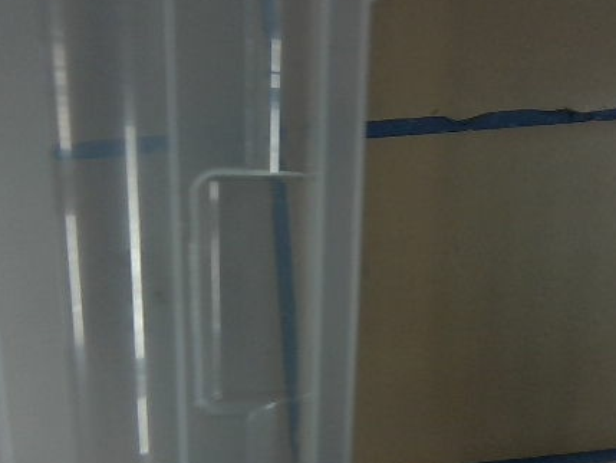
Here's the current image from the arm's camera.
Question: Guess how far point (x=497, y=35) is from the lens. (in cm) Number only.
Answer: 38

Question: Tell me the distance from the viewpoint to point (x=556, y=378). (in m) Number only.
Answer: 0.44

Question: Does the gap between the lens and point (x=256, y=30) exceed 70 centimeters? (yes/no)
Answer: no

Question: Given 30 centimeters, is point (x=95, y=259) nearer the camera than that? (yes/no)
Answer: no

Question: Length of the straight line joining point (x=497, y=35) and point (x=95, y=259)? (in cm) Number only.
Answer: 27

